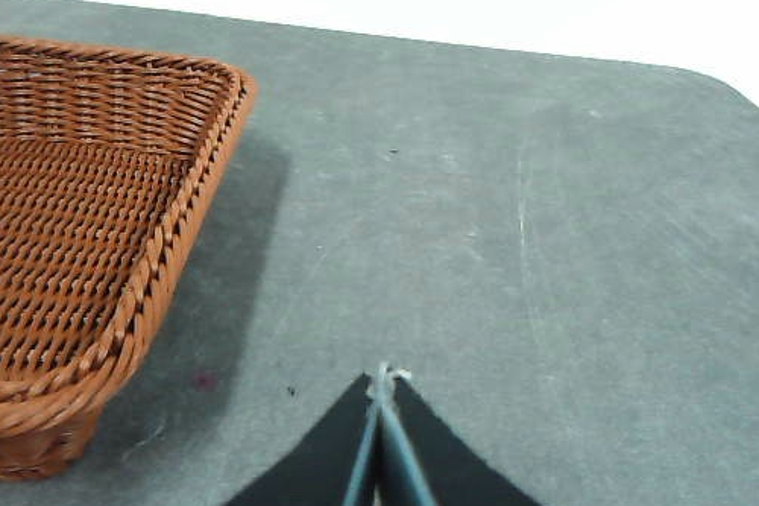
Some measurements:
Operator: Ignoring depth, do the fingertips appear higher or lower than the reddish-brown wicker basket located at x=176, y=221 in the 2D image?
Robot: lower
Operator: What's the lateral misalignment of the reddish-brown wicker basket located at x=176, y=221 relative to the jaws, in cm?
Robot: left 8.1 centimetres
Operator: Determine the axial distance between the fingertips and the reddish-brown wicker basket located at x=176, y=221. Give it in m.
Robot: 0.138 metres
